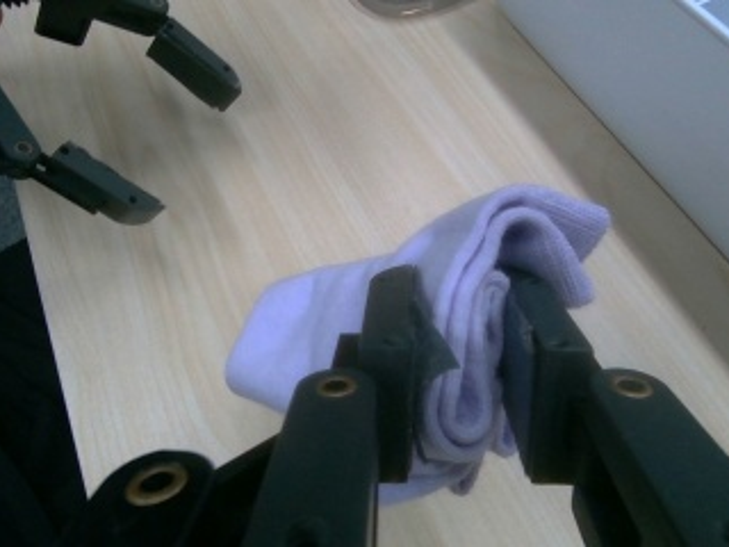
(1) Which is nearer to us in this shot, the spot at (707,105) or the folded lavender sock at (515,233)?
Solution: The folded lavender sock at (515,233)
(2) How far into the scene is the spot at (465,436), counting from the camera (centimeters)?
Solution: Approximately 8.2 cm
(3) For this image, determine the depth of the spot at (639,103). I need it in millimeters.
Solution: Approximately 192 mm
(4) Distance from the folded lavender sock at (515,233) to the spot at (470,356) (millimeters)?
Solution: Approximately 25 mm
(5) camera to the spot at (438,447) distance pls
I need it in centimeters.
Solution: Approximately 8.1 cm
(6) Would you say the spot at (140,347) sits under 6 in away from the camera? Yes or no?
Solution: No
